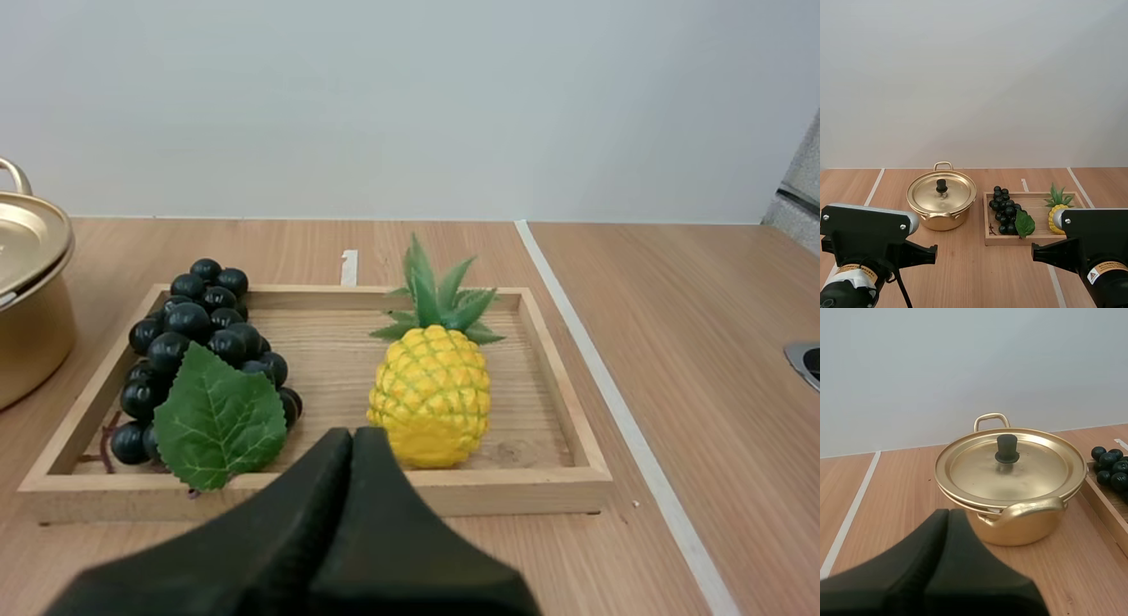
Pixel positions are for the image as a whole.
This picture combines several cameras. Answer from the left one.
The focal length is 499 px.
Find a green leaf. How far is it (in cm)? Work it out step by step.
Pixel: (221, 416)
Edges: (188, 485), (248, 372)
Size in the image = √((248 − 188)² + (485 − 372)²) = 128 px
Physical size ≈ 5.2 cm
Distance from the camera = focal length × physical size ÷ size in the image = 499 × 5.2 ÷ 128 = 20.3 cm
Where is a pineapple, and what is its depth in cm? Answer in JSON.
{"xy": [429, 392], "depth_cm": 21.8}
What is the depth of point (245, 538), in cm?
6.2
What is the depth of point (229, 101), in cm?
41.1
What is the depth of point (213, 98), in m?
0.41
